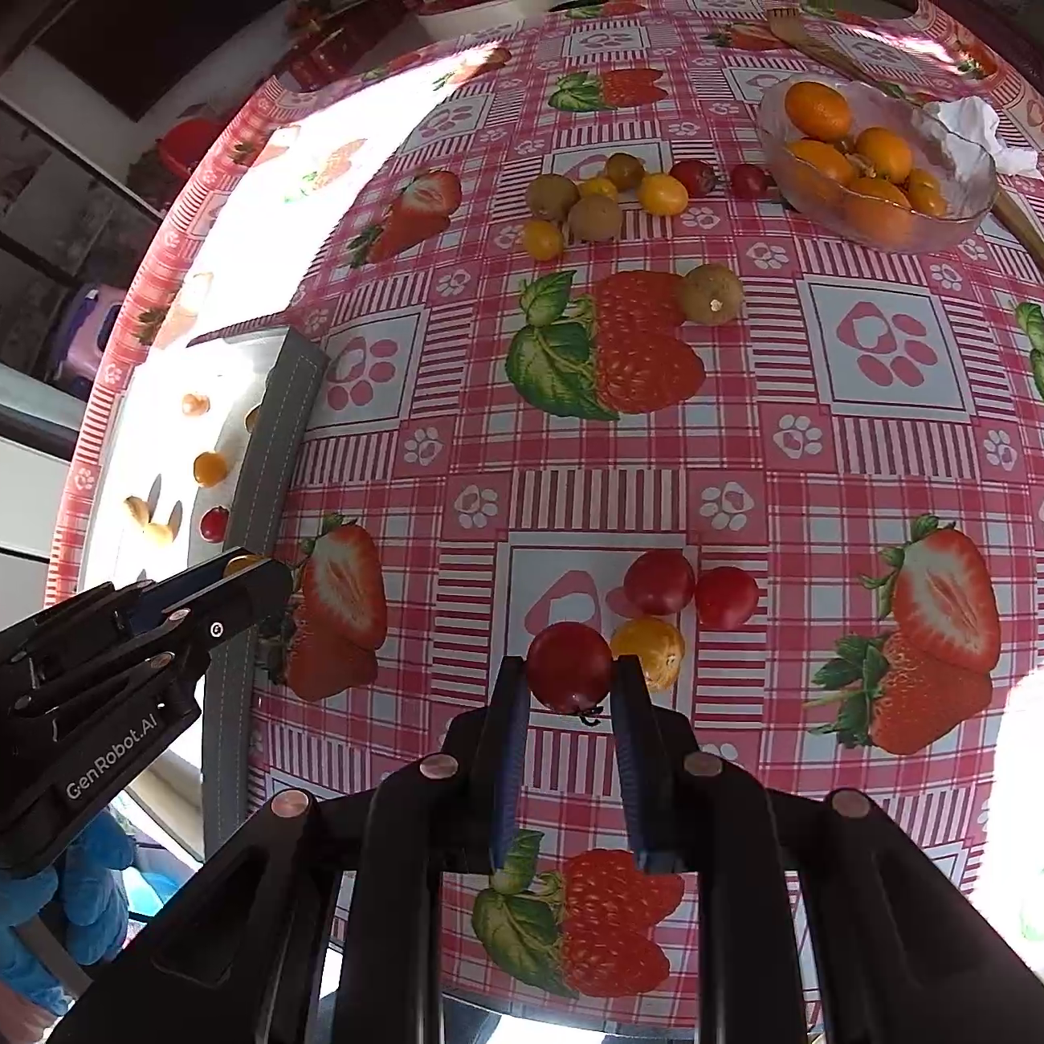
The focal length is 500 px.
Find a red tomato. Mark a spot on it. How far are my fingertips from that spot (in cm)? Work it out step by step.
Where the fingertips would meet: at (570, 684), depth ≈ 12.9 cm
Red tomato: at (568, 664), depth ≈ 11.4 cm
Forward = object depth - fingertip depth = 11.4 - 12.9 = -1.5 cm
Right of the fingertips ≈ -0.1 cm
Down from the fingertips ≈ -0.9 cm
Distance = sqrt(forward^2 + right^2 + down^2) = sqrt((-1.5)^2 + (-0.1)^2 + (-0.9)^2) = 1.8 cm
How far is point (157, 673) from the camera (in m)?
0.084
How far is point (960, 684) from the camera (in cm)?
13.7
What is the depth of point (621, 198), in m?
0.210
